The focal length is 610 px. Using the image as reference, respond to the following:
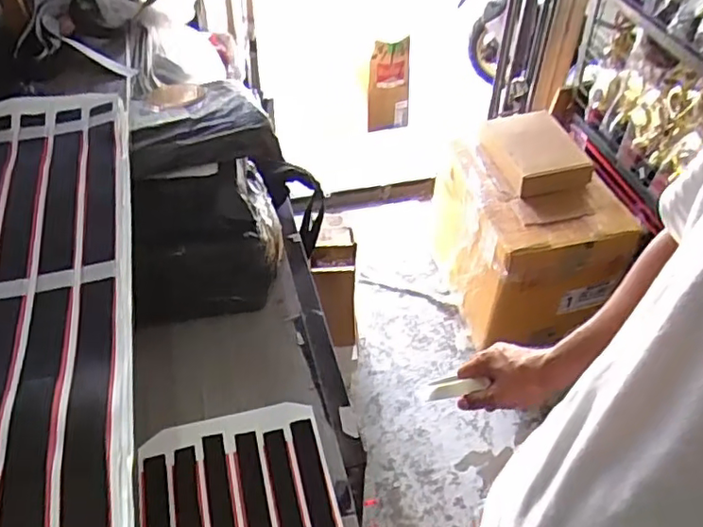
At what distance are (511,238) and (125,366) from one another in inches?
47.40

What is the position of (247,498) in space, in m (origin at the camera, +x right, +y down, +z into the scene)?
(-0.118, 0.266, 0.695)

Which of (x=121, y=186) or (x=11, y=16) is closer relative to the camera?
(x=121, y=186)

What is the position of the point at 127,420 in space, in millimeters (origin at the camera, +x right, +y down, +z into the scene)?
(-151, 106, 412)

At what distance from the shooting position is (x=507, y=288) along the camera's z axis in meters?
1.54

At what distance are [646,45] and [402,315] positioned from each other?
1.03 m

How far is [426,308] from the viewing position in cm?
190.9

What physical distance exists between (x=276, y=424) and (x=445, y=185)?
5.089ft

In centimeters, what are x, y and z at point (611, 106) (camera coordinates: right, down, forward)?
(71.3, -43.1, 167.8)

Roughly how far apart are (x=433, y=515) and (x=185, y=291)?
0.97 m

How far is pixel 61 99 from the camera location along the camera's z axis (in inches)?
26.07

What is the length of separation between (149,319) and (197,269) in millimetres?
103

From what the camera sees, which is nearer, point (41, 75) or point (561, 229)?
point (41, 75)

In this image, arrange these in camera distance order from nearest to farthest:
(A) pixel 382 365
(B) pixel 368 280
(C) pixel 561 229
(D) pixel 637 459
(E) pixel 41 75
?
(D) pixel 637 459, (E) pixel 41 75, (C) pixel 561 229, (A) pixel 382 365, (B) pixel 368 280

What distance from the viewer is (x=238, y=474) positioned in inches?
27.87

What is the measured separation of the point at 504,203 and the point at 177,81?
0.93m

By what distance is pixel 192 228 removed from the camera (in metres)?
0.76

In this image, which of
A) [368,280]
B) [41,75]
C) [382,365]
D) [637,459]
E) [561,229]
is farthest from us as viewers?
[368,280]

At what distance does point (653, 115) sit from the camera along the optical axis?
4.947 ft

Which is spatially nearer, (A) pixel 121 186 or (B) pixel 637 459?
(B) pixel 637 459

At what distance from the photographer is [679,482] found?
0.29 meters

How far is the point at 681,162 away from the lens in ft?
4.84

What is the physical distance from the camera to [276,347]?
2.716 feet
